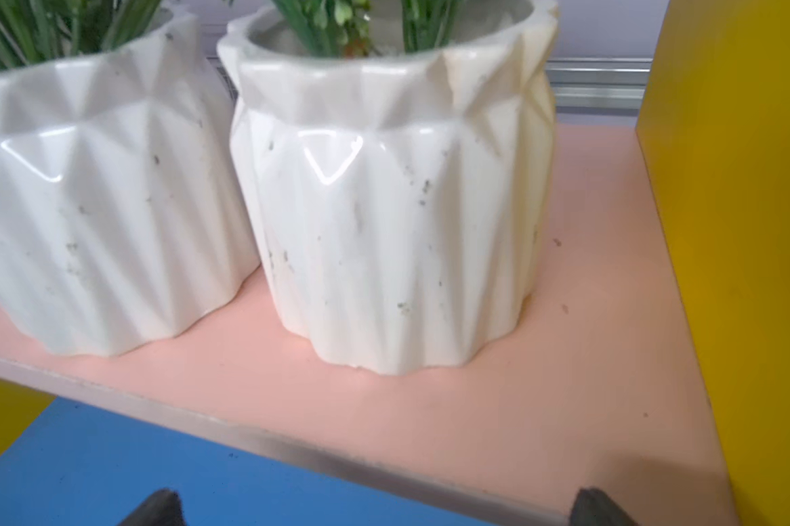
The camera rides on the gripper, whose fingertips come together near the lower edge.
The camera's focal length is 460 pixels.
fingertip distance (the end pot at (393, 216)): 61 millimeters
